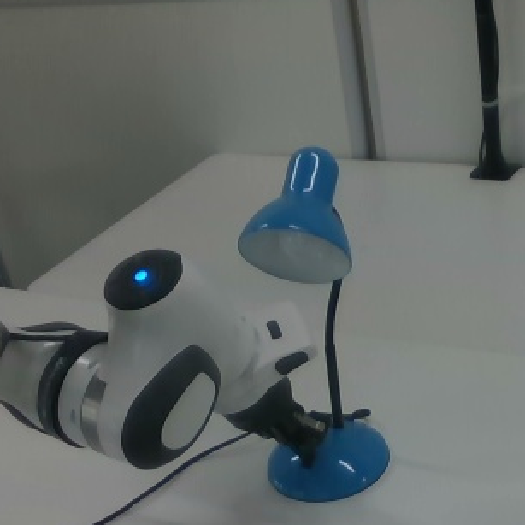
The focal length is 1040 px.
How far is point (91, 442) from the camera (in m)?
0.871
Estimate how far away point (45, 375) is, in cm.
88.4
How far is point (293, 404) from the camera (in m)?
1.036
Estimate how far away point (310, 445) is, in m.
1.086
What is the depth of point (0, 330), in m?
0.704
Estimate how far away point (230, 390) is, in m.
0.947
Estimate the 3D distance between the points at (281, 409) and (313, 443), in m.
0.072
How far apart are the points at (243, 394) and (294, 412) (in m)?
0.096
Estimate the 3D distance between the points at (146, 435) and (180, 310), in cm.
10.6
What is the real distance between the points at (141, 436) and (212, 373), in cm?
8.6
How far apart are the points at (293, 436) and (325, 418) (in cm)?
5.3
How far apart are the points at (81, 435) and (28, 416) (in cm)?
6.3
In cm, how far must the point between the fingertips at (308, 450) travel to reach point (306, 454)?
1.6
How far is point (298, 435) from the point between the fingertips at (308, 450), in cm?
5.2
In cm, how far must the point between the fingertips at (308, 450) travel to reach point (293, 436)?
6.9
